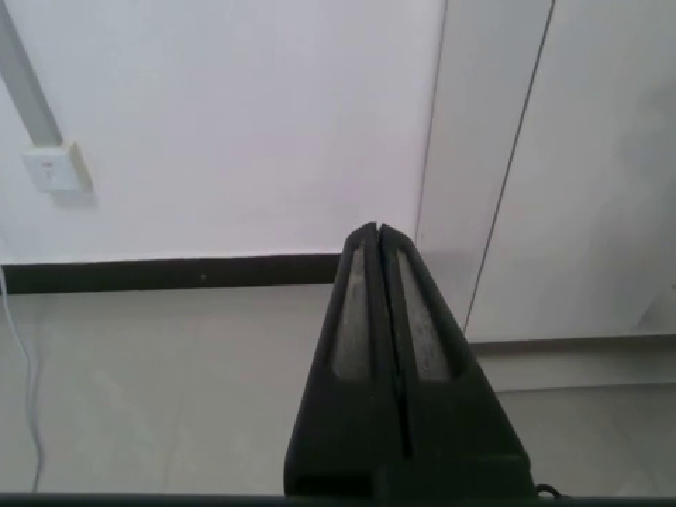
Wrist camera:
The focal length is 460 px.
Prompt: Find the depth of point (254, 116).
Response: Its depth is about 60.9 centimeters.

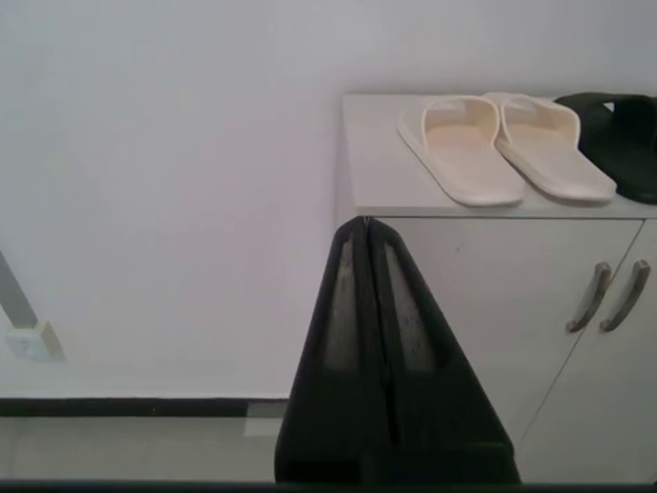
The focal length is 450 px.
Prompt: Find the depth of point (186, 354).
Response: Its depth is about 80.8 centimeters.

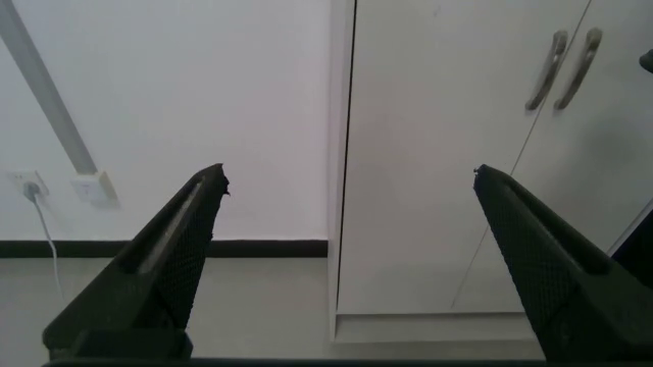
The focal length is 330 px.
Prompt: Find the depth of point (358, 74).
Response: Its depth is about 35.1 centimeters.

